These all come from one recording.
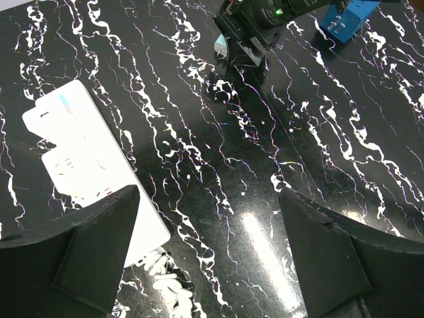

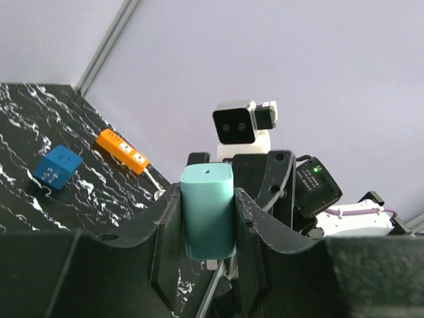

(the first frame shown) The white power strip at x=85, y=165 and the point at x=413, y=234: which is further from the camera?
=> point at x=413, y=234
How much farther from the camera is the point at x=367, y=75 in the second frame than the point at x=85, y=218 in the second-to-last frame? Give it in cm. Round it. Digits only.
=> 57
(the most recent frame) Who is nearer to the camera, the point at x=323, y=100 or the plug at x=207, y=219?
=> plug at x=207, y=219
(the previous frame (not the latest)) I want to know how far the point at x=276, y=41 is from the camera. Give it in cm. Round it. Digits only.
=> 39
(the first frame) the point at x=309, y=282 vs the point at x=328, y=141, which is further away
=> point at x=328, y=141
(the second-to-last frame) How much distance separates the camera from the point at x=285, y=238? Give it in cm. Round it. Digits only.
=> 39
